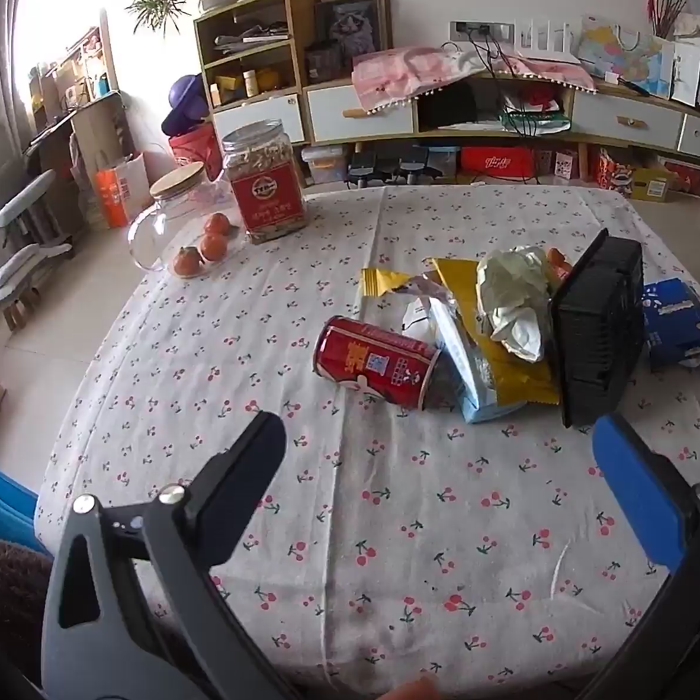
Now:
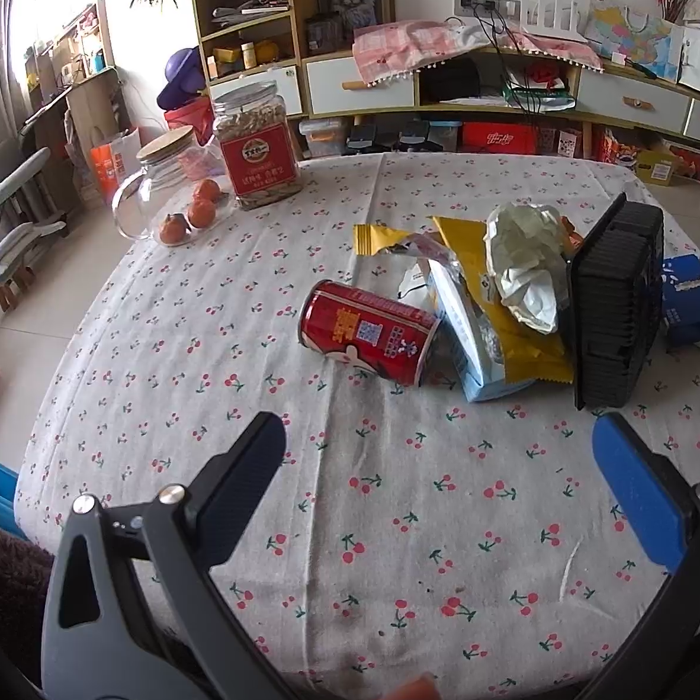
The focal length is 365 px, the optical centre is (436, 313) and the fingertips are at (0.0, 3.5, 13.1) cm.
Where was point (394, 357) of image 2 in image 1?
[400, 385]
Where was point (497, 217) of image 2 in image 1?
[486, 264]
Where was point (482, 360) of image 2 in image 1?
[477, 386]
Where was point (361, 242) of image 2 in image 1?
[368, 285]
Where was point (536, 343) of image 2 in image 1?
[524, 370]
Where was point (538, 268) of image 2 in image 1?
[523, 306]
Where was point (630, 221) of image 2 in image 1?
[609, 257]
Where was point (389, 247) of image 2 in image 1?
[393, 289]
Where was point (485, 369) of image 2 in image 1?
[480, 394]
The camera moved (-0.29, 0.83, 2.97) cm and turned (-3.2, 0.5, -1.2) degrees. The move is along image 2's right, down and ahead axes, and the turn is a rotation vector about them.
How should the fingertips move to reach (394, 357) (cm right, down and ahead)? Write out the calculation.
In image 1: (400, 385)
Lens distortion: small
Without the rotation = (400, 385) rotated by (3.2, -0.5, 1.2) degrees = (396, 363)
Disparity in y = 363 - 357 = 6 px, too small to triangulate
Depth by eye: about 21.7 cm
Right of the camera = (x - centre x) * depth / focal length = (394 - 436) * 21.7 / 365 = -2.5 cm
Down from the camera = (y - centre y) * depth / focal length = (357 - 313) * 21.7 / 365 = 2.6 cm
From the fingertips = (right, down, depth) - fingertips = (-2.5, 2.6, 21.7) - (0.0, 3.5, 13.1) = (-2.5, -0.9, 8.6) cm
Between the fingers? no
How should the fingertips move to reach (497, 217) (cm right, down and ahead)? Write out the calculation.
In image 1: (486, 264)
Lens distortion: too large to triangulate
Depth by eye: about 16.9 cm
Right of the camera: about 2.9 cm
Down from the camera: about -4.6 cm
From the fingertips = (right, down, depth) - fingertips = (2.9, -4.6, 16.9) - (0.0, 3.5, 13.1) = (2.9, -8.1, 3.8) cm
Between the fingers? no
